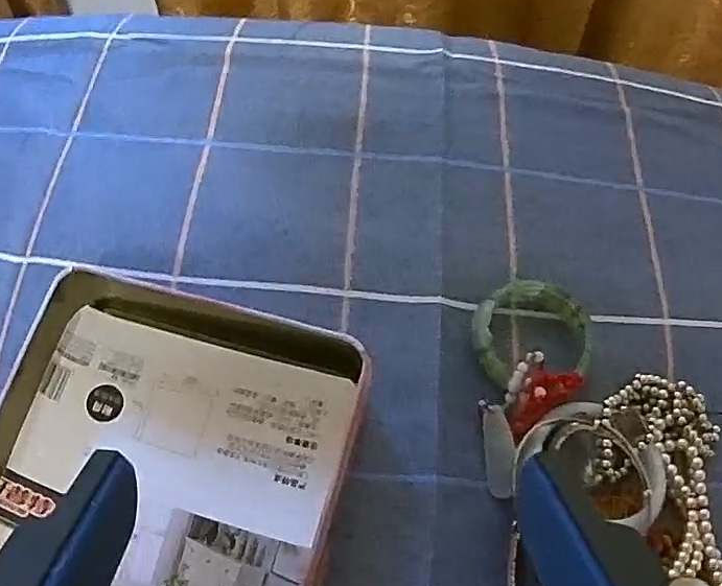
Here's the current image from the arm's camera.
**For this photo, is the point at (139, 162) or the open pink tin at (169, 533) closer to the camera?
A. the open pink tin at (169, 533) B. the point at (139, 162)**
A

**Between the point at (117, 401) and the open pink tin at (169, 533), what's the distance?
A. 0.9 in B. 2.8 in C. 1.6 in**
B

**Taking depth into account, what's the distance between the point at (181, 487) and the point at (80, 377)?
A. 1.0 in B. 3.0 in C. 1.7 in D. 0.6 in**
B

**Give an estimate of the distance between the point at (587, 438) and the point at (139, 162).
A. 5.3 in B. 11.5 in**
B

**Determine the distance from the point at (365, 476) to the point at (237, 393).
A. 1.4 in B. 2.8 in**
B

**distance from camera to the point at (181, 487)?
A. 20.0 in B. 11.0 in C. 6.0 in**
B

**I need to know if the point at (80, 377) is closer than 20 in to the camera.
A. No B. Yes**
B

